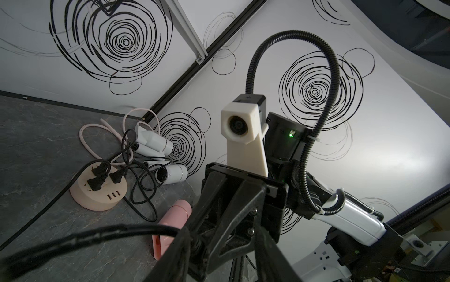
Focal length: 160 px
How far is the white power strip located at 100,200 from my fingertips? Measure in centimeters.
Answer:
Estimated at 36.6 cm.
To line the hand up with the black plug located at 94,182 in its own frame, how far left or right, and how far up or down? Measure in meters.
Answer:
The gripper should go 0.281 m left and 0.140 m down.
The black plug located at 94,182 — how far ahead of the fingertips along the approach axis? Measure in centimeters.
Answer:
20.8 cm forward.
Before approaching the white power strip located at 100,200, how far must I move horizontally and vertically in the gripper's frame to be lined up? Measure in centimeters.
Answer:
Go 26.4 cm left and 16.9 cm down.
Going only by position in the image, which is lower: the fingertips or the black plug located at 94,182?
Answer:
The fingertips are lower in the image.
